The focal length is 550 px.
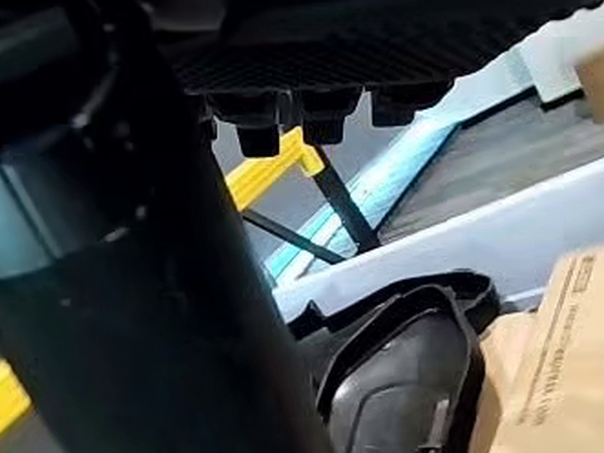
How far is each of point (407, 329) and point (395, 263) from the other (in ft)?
0.262

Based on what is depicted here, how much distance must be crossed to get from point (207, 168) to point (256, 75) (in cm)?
2.0

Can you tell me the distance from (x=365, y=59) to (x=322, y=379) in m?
0.368

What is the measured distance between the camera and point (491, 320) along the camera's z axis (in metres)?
0.384

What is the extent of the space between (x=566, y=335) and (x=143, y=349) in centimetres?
29.5

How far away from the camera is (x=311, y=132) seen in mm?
140

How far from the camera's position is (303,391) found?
0.239 feet

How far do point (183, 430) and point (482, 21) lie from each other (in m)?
0.056

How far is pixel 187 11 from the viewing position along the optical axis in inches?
2.36

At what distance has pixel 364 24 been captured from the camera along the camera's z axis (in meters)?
0.064

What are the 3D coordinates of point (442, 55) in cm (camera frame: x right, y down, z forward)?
(1.7, -2.1, 7.3)

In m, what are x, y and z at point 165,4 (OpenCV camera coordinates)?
(-0.014, -0.022, 0.058)

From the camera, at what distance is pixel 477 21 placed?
0.064 m

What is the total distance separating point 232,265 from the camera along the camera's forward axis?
0.206 ft

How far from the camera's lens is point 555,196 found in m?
0.382

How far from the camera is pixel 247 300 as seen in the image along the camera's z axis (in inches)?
2.53

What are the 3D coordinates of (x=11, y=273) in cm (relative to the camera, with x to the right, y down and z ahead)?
(-2.8, 0.4, 5.1)
